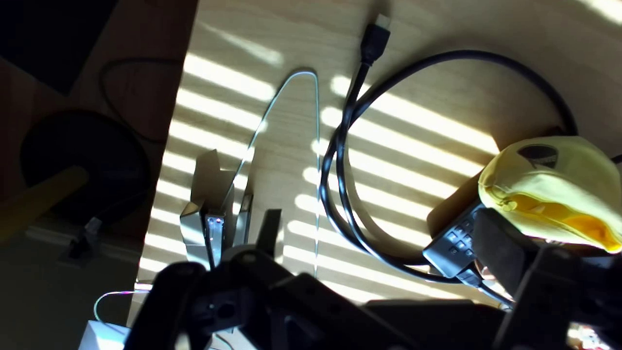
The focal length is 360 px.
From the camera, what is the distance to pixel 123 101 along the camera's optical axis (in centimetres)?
103.3

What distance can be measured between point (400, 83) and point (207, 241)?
228mm

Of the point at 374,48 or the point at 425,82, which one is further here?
the point at 425,82

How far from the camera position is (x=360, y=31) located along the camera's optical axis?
0.300 meters

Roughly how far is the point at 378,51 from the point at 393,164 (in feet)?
0.361

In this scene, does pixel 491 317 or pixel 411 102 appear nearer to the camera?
pixel 491 317

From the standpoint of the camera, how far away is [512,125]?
344 millimetres

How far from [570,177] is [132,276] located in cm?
117.5

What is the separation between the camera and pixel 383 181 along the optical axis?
35.6 cm

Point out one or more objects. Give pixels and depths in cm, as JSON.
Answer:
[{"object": "yellow pouch", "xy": [549, 180], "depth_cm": 29.6}]

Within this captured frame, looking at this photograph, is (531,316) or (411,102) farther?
(411,102)

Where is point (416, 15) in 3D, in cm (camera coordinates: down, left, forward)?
(-13.6, -8.7, 29.9)

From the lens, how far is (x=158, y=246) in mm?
361

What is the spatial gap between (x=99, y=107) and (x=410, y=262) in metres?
1.019

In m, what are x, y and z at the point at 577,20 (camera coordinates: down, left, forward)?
(-0.137, -0.231, 0.311)

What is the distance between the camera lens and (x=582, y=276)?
0.108 metres

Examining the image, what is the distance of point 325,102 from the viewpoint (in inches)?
12.60

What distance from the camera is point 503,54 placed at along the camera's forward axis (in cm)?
31.7
